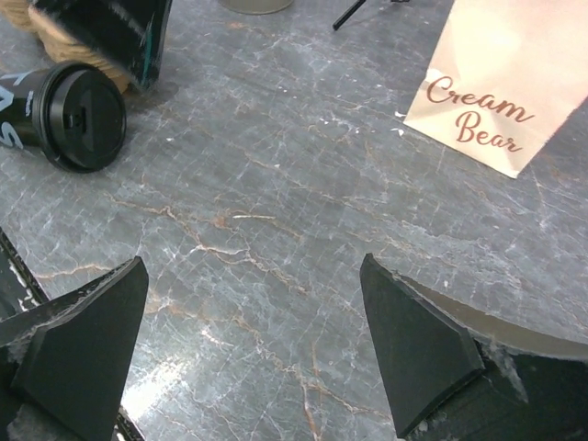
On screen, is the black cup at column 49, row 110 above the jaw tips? yes
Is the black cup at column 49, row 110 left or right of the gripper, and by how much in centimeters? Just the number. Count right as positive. -15.3
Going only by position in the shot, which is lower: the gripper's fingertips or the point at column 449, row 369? the point at column 449, row 369
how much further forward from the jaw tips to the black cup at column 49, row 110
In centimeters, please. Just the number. 16.8
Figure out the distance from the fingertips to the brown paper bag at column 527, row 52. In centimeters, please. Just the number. 27.1
